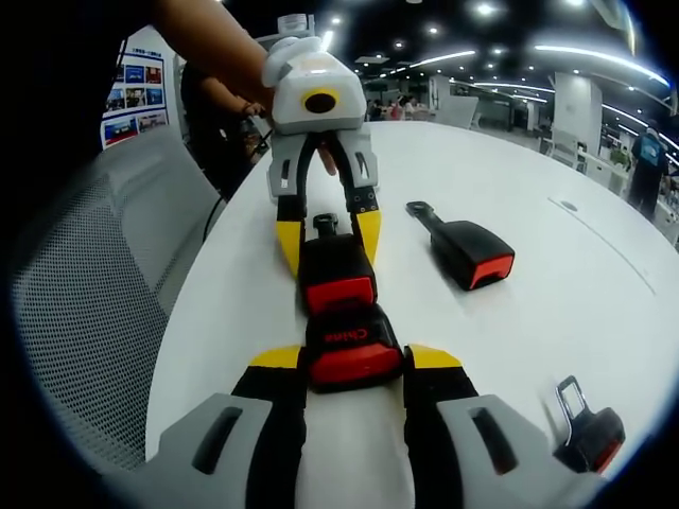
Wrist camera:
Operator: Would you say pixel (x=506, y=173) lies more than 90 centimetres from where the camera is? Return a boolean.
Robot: false
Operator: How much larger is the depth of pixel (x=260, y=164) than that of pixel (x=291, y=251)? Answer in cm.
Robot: about 43.9 centimetres
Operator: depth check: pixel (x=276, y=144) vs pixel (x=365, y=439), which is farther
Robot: pixel (x=276, y=144)
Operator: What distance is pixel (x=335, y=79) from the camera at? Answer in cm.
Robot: about 12.6 centimetres
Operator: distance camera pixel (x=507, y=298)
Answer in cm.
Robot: about 14.3 centimetres
